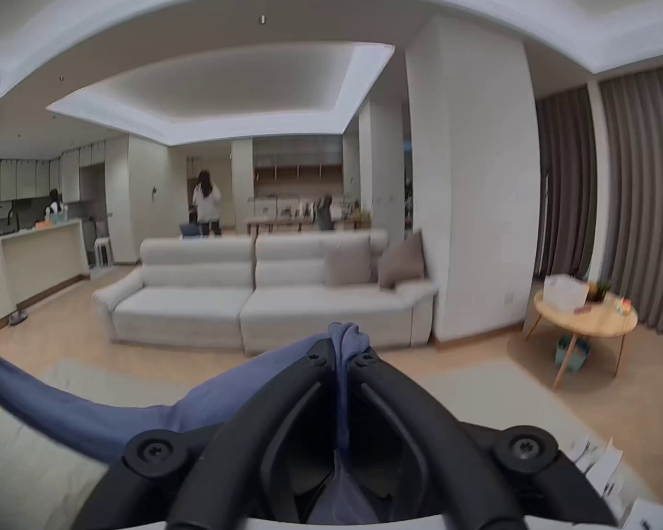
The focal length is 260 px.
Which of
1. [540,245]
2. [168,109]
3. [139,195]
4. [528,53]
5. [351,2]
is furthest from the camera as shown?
[139,195]

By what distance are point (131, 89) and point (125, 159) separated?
1654 mm

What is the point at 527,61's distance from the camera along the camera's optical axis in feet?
4.59

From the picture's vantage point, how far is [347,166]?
16.867 feet

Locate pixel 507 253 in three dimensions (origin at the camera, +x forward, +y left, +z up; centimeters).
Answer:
(154.6, -121.2, 5.2)

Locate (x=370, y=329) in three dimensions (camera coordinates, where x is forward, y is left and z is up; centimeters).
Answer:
(171.0, -25.8, -43.3)

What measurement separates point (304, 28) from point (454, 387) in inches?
89.10

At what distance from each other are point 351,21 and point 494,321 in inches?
94.92

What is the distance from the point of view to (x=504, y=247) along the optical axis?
60.34 inches

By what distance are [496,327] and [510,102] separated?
163.7 cm

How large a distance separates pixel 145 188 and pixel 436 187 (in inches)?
199.72

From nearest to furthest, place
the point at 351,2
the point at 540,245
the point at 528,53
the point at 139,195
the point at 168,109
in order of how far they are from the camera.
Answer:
the point at 351,2, the point at 528,53, the point at 540,245, the point at 168,109, the point at 139,195

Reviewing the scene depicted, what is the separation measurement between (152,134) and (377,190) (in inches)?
171.03

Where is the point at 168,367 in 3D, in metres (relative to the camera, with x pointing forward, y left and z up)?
(1.513, 1.115, -0.733)

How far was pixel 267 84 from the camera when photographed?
114.78 inches

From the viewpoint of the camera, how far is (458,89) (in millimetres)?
1228

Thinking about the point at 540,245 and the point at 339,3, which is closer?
the point at 339,3

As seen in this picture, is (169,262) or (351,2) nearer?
(351,2)

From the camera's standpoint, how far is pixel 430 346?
1764mm

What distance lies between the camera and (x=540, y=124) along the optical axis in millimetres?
2262

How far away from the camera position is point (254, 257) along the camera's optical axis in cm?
224.2

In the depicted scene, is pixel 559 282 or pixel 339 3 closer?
pixel 339 3

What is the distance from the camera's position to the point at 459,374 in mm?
834
